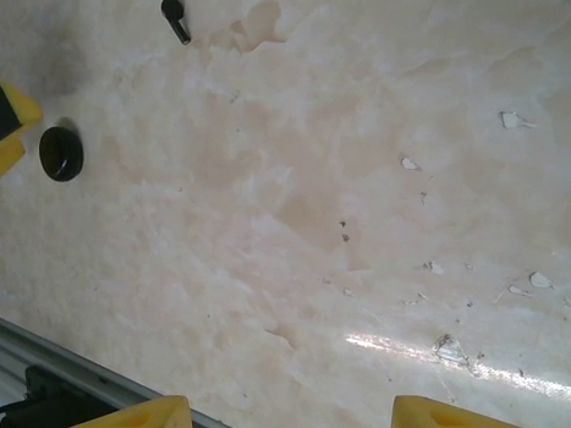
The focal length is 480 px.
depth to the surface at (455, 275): 23.6cm
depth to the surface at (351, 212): 26.9cm
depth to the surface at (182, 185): 35.5cm
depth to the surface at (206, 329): 35.7cm
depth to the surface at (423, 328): 24.9cm
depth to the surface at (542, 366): 21.5cm
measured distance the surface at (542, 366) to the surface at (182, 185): 25.5cm
